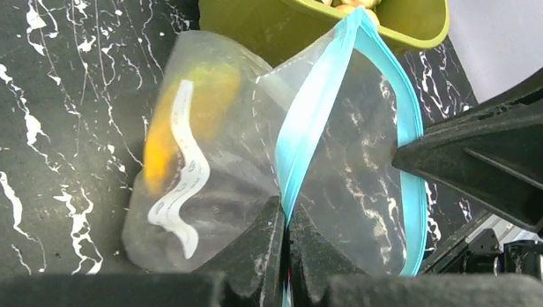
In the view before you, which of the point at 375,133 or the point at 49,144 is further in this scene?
the point at 49,144

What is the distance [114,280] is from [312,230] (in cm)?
7.5

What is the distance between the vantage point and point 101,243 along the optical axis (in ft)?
1.193

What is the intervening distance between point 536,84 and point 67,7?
0.420m

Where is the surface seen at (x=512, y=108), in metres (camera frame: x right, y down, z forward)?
(0.120, -0.023, 0.182)

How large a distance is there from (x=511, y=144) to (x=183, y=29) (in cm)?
38.2

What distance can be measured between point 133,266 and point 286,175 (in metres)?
0.298

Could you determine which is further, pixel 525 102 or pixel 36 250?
pixel 36 250

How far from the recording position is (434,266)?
22.38 inches

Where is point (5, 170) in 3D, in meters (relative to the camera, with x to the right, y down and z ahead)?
(-0.231, 0.015, 0.341)

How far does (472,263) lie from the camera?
0.576 meters

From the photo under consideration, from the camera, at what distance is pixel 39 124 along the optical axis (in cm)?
36.1

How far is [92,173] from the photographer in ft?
1.226

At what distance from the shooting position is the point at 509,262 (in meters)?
0.512

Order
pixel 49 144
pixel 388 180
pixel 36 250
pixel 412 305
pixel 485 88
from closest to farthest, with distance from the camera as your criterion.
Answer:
pixel 412 305 → pixel 388 180 → pixel 36 250 → pixel 49 144 → pixel 485 88

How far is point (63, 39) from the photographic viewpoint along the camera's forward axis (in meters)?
0.390

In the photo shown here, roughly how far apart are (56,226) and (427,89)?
59.2cm

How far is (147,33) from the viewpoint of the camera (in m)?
0.435

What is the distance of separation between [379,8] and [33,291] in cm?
57.4

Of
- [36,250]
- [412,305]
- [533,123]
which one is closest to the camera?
[412,305]

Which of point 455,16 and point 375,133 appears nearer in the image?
point 375,133

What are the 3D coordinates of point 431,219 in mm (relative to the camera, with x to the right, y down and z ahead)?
(255, 104, 590)

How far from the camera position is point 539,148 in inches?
6.90
